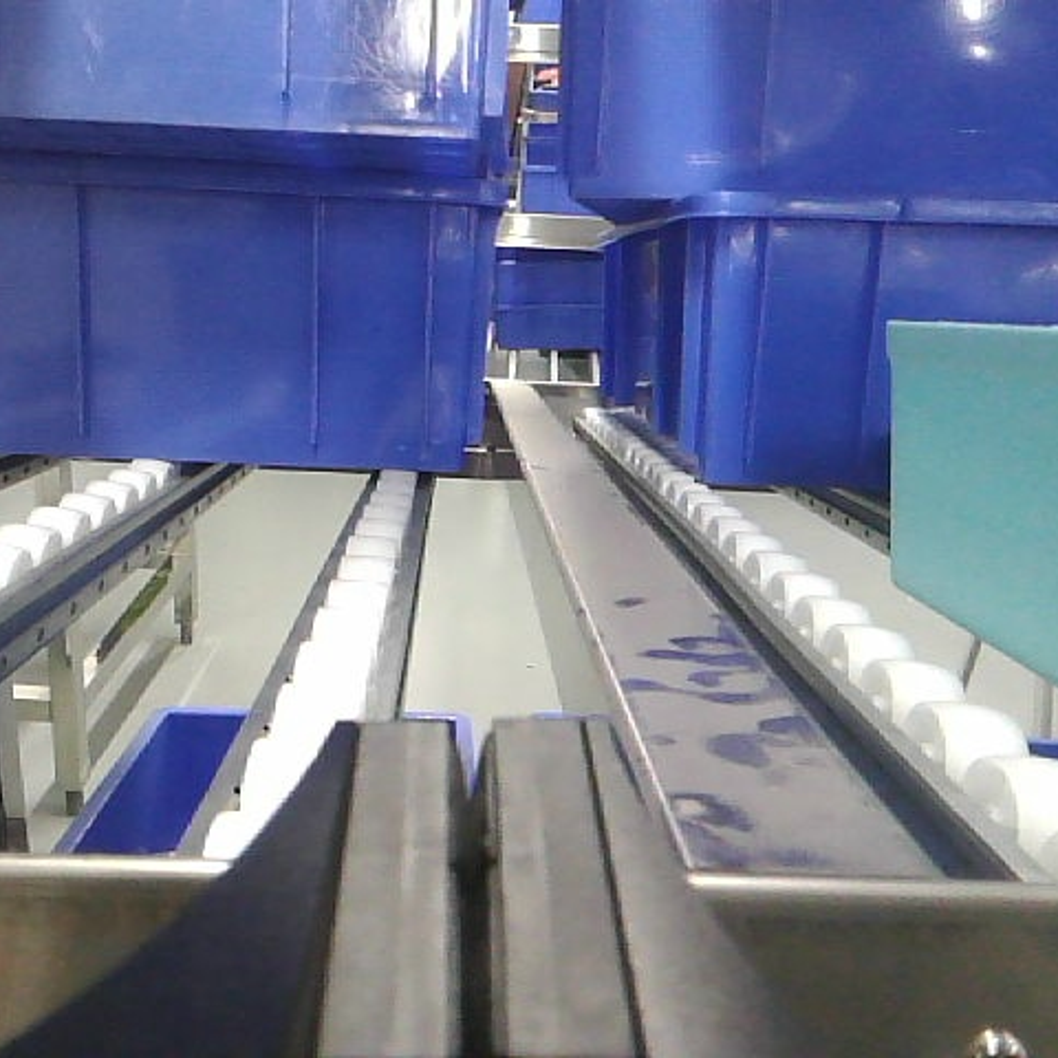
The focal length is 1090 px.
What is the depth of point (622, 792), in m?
0.095
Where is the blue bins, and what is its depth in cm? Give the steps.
Position in the image: (212, 289)
Edge pixels: (186, 460), (199, 163)
Size in the image = √((199 − 186)² + (460 − 163)²) = 297 px
True size ≈ 17.5 cm
Depth = focal length × true size / size in the image = 1090 × 17.5 / 297 = 64.2 cm
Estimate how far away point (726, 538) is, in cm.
48.1
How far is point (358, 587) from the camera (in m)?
0.448
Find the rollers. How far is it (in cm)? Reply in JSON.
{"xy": [739, 554], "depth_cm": 45.3}
